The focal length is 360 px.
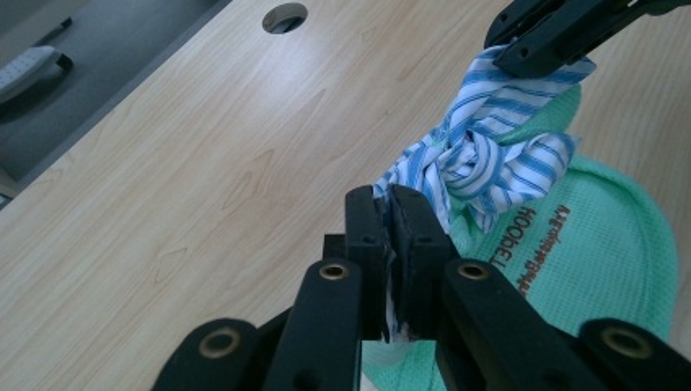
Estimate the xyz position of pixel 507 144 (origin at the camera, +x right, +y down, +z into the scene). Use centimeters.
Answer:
(6.6, -2.1, 14.3)

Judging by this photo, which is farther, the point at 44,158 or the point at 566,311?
the point at 44,158

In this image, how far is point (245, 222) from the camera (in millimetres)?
258

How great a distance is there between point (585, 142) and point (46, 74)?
1.736 meters

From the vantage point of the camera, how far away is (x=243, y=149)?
0.954 feet

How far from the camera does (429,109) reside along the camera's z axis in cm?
27.3

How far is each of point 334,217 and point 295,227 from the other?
1.12 inches

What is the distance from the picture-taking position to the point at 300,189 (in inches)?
10.30

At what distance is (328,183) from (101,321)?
0.184 meters

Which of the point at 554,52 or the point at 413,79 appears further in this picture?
the point at 413,79

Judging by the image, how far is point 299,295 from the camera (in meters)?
0.065

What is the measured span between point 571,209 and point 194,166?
273 millimetres

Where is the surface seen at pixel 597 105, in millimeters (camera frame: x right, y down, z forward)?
(176, -64, 246)

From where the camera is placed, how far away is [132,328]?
236 millimetres

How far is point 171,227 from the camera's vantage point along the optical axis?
268 millimetres

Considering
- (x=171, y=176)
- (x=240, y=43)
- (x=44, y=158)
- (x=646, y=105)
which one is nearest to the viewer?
(x=646, y=105)

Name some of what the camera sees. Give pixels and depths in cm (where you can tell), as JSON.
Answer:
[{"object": "bag", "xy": [589, 263], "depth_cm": 19.2}, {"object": "striped tie", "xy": [479, 155]}]

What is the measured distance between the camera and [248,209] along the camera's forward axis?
263 millimetres
